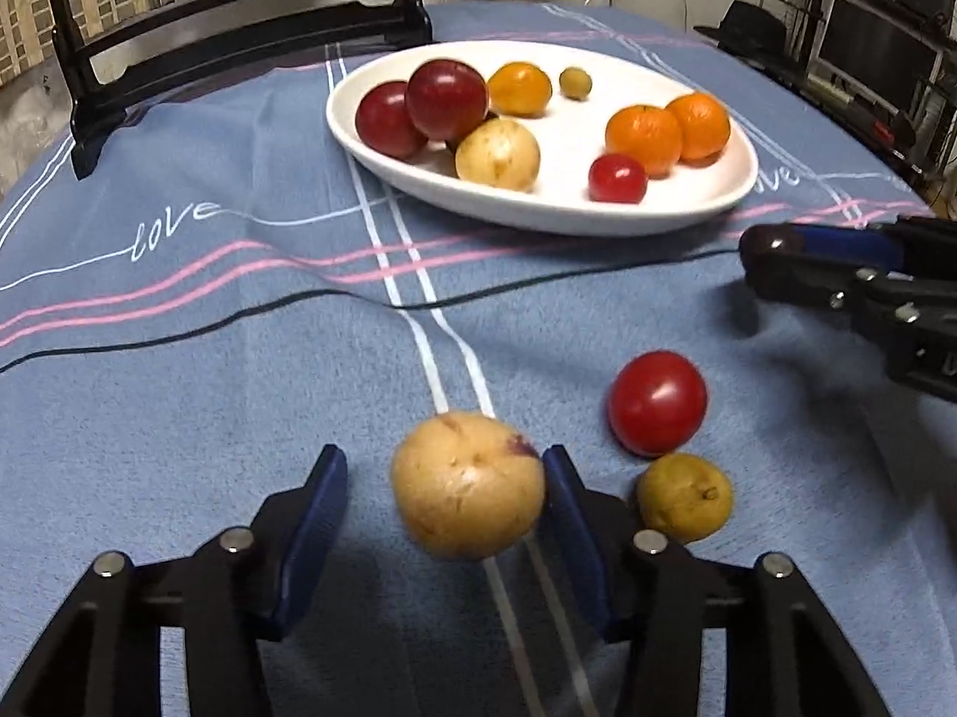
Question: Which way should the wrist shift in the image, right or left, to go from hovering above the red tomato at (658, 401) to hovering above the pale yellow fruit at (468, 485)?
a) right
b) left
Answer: b)

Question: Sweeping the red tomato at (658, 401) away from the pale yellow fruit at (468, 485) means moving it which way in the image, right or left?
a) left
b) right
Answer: b)

